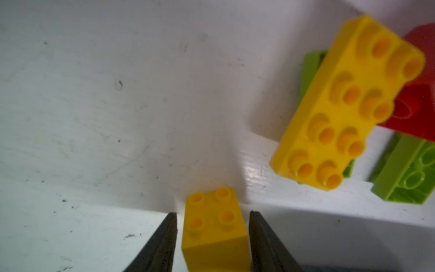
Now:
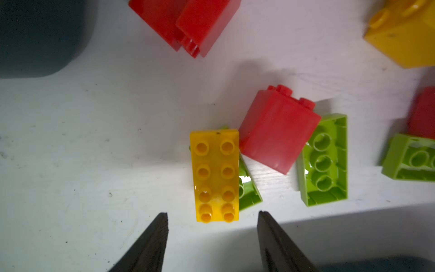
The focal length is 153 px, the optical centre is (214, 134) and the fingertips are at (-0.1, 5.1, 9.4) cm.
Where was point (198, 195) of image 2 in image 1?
[318, 132]
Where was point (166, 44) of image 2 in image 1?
out of view
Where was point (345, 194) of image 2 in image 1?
[422, 198]
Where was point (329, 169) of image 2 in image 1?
[428, 165]
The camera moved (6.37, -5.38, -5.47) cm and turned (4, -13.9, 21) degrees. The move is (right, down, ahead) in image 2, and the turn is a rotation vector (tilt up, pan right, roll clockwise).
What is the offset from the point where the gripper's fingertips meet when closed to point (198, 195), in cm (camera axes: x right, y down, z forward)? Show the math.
Same point in image 1: (318, 132)
Lens distortion: small
With the camera's turn undone = (318, 132) rotated by (-4, 13.9, -21) degrees = (374, 90)
Disparity in x = 374 - 198 = 176 px
Pixels from centre = 374 - 214 = 160 px
Depth = (focal length · move right - pixels from centre · move ahead) / disparity = (153 · 6.37 - 160 · (-5.47)) / 176 = (974.61 - (-875.2)) / 176 = 1849.81 / 176 = 10.5 cm
Right of the camera ≈ -1.1 cm
Down from the camera ≈ 4.0 cm
Offset = (right, down, depth) - fingertips = (-1.1, 4.0, 10.5) - (-0.1, 5.1, 9.4) = (-1.0, -1.1, 1.1) cm
Between the fingers? maybe
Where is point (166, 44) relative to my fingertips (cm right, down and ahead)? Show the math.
Same point in image 1: out of view, so can't triangulate
Depth ≈ 10.6 cm
Right of the camera ≈ -3.3 cm
Down from the camera ≈ -5.8 cm
Offset = (right, down, depth) - fingertips = (-3.3, -5.8, 10.6) - (-0.1, 5.1, 9.4) = (-3.2, -10.9, 1.2) cm
Between the fingers? no
